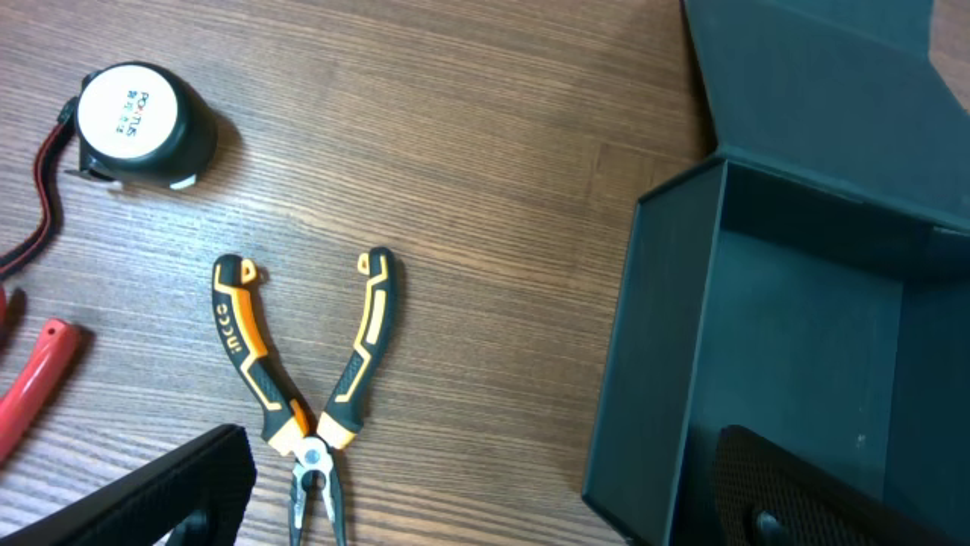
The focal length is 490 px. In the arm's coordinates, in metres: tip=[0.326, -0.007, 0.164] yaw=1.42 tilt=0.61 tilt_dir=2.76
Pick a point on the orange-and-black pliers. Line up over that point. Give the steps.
Orange-and-black pliers: at (288, 434)
Going straight down, the gripper lands at: (431, 378)
Offset right in the picture: about -0.070 m
Offset up in the picture: about -0.026 m
Picture right, in the arm's axes = (cos(yaw), sin(yaw)) = (cos(1.42), sin(1.42)) = (0.150, 0.989)
Picture up, in the arm's axes = (-sin(yaw), cos(yaw)) = (-0.989, 0.150)
Move = offset right * picture right + offset up * picture up = -0.070 * (0.150, 0.989) + (-0.026) * (-0.989, 0.150) = (0.015, -0.073) m
New position = tip + move = (0.326, -0.007) + (0.015, -0.073) = (0.341, -0.080) m
Distance to move = sqrt(0.015^2 + (-0.073)^2) = 0.075 m
Lined up already (within 0.02 m)? 0.075 >= 0.02, so no
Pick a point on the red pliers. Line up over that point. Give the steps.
Red pliers: at (38, 376)
Going straight down, the gripper lands at: (431, 378)
Offset right in the picture: about -0.182 m
Offset up in the picture: about 0.002 m
Picture right, in the arm's axes = (cos(yaw), sin(yaw)) = (cos(1.42), sin(1.42)) = (0.150, 0.989)
Picture up, in the arm's axes = (-sin(yaw), cos(yaw)) = (-0.989, 0.150)
Move = offset right * picture right + offset up * picture up = -0.182 * (0.150, 0.989) + 0.002 * (-0.989, 0.150) = (-0.029, -0.180) m
New position = tip + move = (0.326, -0.007) + (-0.029, -0.180) = (0.297, -0.187) m
Distance to move = sqrt((-0.029)^2 + (-0.180)^2) = 0.182 m
Lined up already (within 0.02 m)? 0.182 >= 0.02, so no
